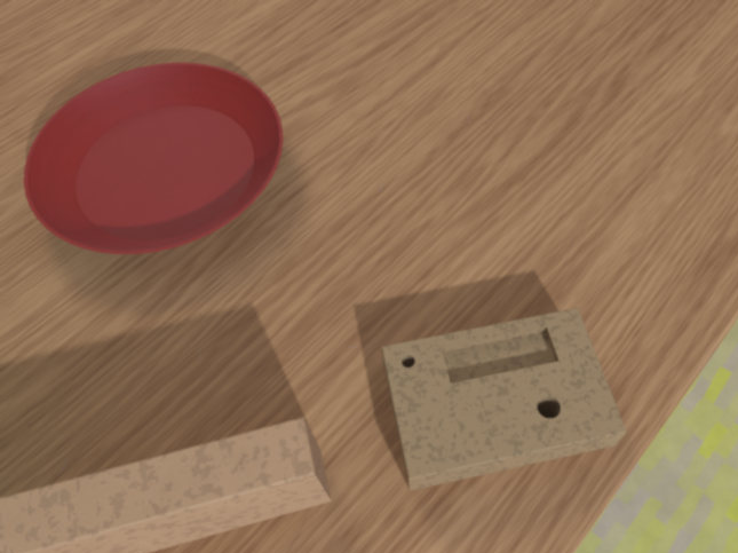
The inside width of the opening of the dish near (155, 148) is 0.13 meters.
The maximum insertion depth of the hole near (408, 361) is 0.01 meters.
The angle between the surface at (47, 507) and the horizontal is 0 deg.
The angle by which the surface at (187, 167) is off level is 0 deg.
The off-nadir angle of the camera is 32 deg.
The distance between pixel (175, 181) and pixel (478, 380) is 0.20 meters.
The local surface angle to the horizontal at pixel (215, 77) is 46 deg.
